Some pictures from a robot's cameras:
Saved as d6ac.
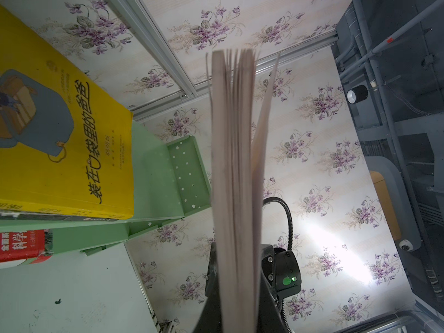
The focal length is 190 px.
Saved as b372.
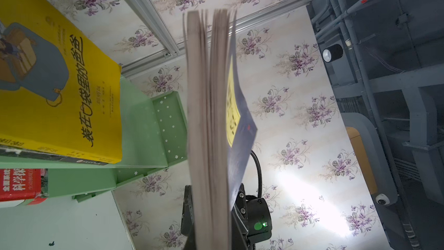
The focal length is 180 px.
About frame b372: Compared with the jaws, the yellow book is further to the left in the image.
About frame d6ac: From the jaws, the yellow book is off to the left as seen in the photo.
